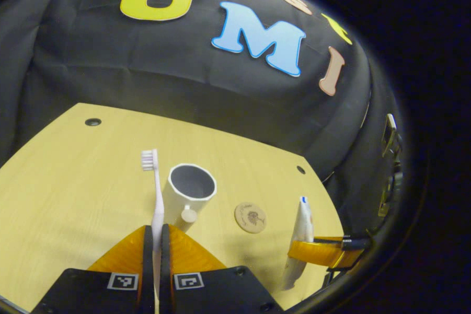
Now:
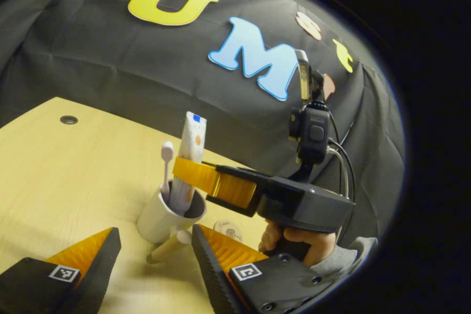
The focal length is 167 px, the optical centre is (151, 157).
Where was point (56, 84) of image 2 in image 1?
[76, 91]
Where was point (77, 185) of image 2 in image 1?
[103, 178]
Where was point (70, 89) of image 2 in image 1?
[89, 93]
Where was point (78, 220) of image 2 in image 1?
[103, 207]
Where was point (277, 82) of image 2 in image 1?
[286, 58]
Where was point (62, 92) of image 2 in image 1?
[84, 98]
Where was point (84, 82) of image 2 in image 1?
[102, 86]
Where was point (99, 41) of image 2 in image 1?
[104, 46]
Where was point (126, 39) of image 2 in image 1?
[129, 40]
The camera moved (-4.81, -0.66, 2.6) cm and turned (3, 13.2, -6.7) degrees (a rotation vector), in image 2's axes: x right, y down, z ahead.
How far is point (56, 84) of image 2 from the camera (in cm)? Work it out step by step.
Match in image 1: (76, 91)
Lens distortion: too large to triangulate
Depth by eye: about 58.4 cm
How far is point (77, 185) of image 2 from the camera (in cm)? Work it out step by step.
Match in image 1: (103, 178)
Lens distortion: too large to triangulate
Depth by eye: about 28.3 cm
